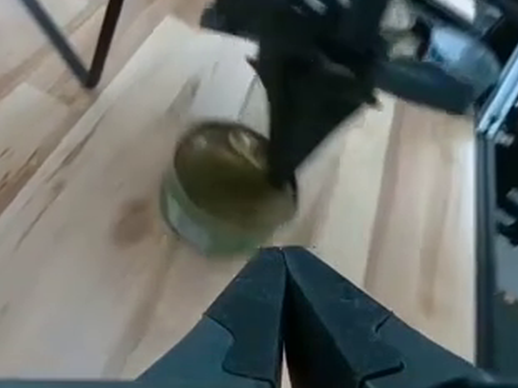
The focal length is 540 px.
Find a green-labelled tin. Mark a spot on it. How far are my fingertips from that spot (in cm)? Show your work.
Where the fingertips would meet: at (287, 274), depth ≈ 11.0 cm
Green-labelled tin: at (224, 207), depth ≈ 31.9 cm
Forward = object depth - fingertip depth = 31.9 - 11.0 = 20.9 cm
Right of the fingertips ≈ -1.8 cm
Down from the fingertips ≈ -0.3 cm
Distance = sqrt(forward^2 + right^2 + down^2) = sqrt(20.9^2 + (-1.8)^2 + (-0.3)^2) = 21.0 cm
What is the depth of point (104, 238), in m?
0.312
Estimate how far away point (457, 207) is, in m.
0.465
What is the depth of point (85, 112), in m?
0.359
